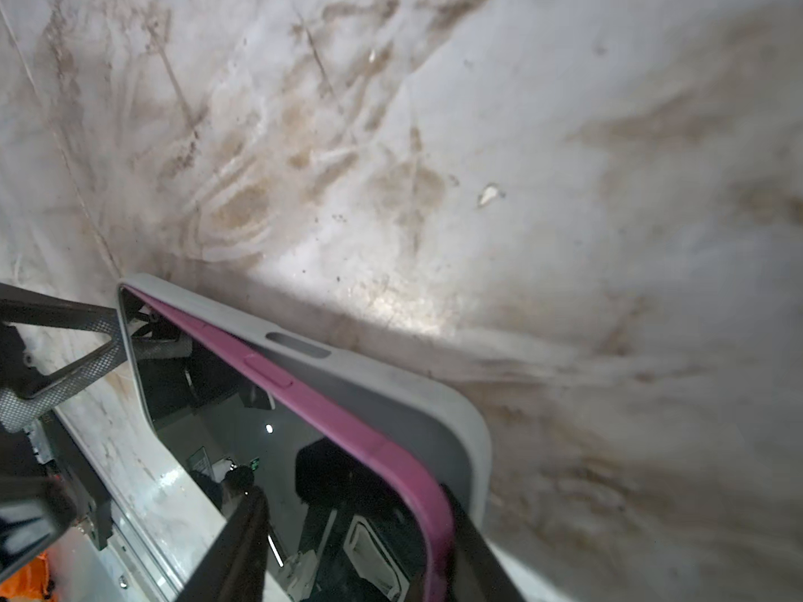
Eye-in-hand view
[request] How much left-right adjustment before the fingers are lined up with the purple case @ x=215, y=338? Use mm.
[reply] left: 37 mm
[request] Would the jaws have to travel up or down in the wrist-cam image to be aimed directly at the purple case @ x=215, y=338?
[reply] up
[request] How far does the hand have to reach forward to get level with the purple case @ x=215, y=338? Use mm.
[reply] 29 mm
